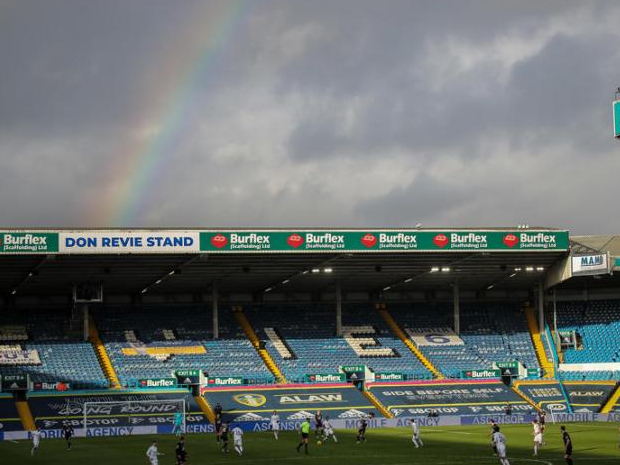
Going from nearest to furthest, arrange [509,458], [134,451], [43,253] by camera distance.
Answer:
[509,458]
[134,451]
[43,253]

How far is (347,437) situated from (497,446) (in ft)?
76.5

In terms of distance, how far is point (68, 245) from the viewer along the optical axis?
2859 inches

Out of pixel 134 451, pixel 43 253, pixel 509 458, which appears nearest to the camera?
pixel 509 458

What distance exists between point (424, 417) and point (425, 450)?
76.7ft

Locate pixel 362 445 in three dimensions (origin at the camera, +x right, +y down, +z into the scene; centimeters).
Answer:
(300, 1217, 5598)

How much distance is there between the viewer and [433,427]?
2810 inches

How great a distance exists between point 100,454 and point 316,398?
2811 centimetres

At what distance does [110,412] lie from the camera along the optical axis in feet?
237

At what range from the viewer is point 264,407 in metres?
75.9

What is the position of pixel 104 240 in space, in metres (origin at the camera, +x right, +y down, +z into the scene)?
(-15.13, 0.59, 73.03)

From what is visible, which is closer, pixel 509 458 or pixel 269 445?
pixel 509 458

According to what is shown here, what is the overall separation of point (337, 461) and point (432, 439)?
13759mm

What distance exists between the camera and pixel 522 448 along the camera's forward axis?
172 ft

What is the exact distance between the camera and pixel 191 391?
79490 mm

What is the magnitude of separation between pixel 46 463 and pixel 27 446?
12.5 m

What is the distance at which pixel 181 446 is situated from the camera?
42.7 metres

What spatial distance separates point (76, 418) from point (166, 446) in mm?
16842

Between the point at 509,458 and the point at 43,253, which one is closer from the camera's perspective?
the point at 509,458

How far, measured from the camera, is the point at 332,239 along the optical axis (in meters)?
78.0

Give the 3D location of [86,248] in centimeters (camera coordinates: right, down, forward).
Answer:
(-1643, 118, 7295)

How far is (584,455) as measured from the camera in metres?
47.6

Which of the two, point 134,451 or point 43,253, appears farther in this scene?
point 43,253
